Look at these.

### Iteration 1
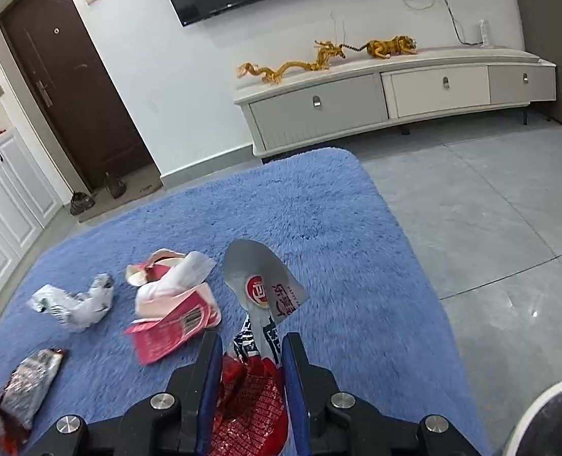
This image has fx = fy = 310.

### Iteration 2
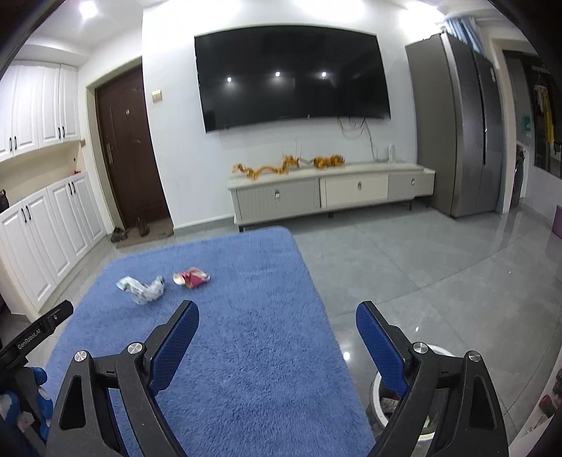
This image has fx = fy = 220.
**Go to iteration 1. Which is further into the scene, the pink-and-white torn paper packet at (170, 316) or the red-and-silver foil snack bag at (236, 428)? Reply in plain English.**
As for the pink-and-white torn paper packet at (170, 316) and the red-and-silver foil snack bag at (236, 428), the farther away is the pink-and-white torn paper packet.

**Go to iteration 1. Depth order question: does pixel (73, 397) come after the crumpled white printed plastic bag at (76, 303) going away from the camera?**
nope

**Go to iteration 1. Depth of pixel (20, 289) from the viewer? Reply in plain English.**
The depth of pixel (20, 289) is 41.4cm.

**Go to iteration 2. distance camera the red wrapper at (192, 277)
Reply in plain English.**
Relative to the camera, the red wrapper at (192, 277) sits at a depth of 39.0cm.

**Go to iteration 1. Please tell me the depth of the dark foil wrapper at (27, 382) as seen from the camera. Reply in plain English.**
Relative to the camera, the dark foil wrapper at (27, 382) sits at a depth of 19.5cm.

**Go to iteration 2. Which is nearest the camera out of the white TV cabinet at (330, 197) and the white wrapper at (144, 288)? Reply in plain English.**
Of the white TV cabinet at (330, 197) and the white wrapper at (144, 288), nearest the camera position is the white wrapper.

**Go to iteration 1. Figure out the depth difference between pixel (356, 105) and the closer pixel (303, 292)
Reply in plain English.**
The depth offset of pixel (356, 105) relative to pixel (303, 292) is 114.0cm.

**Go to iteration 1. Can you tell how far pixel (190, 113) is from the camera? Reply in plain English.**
The estimated depth of pixel (190, 113) from the camera is 155.0cm.

